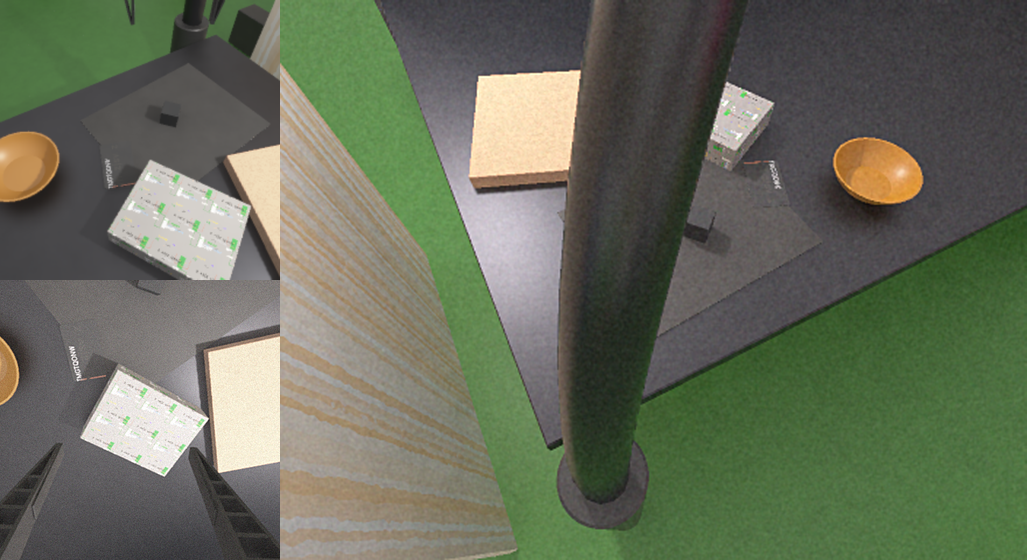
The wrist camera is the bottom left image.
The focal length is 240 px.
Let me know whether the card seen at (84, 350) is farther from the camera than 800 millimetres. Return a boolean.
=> False
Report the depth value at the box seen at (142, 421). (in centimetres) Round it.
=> 36 centimetres
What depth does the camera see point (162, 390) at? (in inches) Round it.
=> 14 inches
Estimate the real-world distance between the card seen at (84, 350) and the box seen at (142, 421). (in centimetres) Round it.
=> 14 centimetres
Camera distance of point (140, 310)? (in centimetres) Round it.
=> 33 centimetres
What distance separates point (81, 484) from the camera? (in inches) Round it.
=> 18 inches
